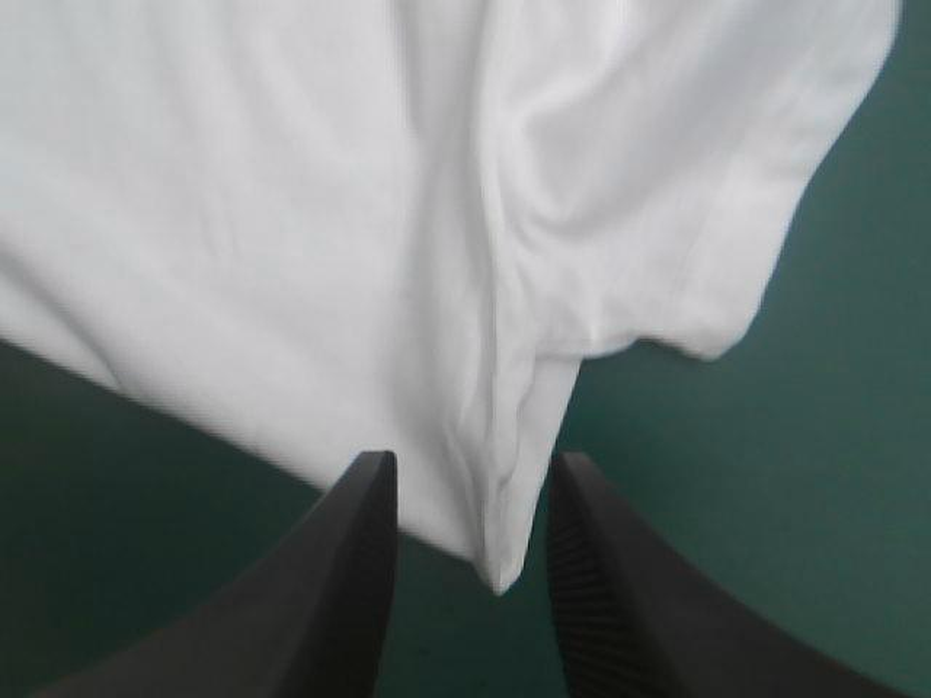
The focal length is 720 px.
The gripper's remaining advance to be level with the sleeve is 4.2 inches.
To bring the tool in line with the sleeve, nudge it right.
In camera coordinates, the T-shirt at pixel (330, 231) has a depth of 8.8 inches.
Aligning the fingers with the T-shirt, as seen in the wrist camera, takes a vertical move of 0.7 inches up.
In the end effector's frame, the sleeve's up/down displacement from the approach line is 2.0 inches up.
Compared with the fingertips, the T-shirt sits off to the side by 1.7 inches left.
